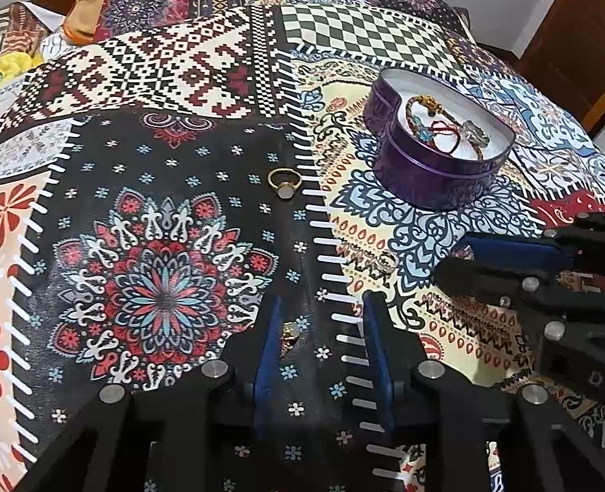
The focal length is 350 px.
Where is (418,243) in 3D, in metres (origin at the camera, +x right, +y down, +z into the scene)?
(0.057, -0.001, 0.164)

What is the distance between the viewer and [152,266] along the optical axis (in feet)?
0.460

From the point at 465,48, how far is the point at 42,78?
0.462m

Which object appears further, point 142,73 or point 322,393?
point 142,73

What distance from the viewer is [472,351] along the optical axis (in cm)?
13.4

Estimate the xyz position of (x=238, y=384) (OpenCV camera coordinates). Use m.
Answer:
(-0.016, 0.034, 0.079)

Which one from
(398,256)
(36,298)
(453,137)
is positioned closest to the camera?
(36,298)

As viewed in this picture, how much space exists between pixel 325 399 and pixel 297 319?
38mm

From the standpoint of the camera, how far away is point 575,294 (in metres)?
0.094

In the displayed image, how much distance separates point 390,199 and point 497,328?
0.279 feet

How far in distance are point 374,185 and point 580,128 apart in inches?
14.32

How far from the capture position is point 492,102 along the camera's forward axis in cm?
28.9

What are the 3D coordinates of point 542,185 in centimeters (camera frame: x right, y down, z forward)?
(18.9, -4.4, 22.3)

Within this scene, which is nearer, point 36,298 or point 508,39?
point 36,298

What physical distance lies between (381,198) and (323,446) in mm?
121

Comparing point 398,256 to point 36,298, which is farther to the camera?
point 398,256

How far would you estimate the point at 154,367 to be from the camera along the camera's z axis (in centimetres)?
12.7

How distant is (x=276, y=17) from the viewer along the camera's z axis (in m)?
0.267

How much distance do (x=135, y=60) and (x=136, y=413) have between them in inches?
9.86

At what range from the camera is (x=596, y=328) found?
79mm

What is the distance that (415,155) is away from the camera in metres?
0.157

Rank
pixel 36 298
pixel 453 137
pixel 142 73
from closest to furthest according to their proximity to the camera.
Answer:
pixel 36 298
pixel 453 137
pixel 142 73

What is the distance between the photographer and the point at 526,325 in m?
0.101
